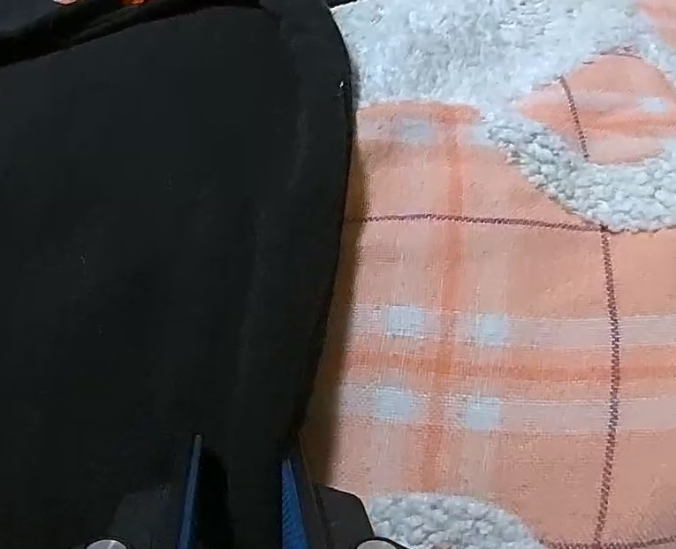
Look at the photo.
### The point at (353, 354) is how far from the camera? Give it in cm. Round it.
Maybe 12 centimetres.

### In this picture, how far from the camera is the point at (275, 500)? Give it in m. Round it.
Estimated at 0.10 metres.

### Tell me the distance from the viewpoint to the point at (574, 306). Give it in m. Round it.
0.12 metres.

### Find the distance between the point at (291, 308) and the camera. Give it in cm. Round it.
Roughly 12 centimetres from the viewpoint.

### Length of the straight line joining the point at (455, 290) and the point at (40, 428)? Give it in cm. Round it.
~11 centimetres

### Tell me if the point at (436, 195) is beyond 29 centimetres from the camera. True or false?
false

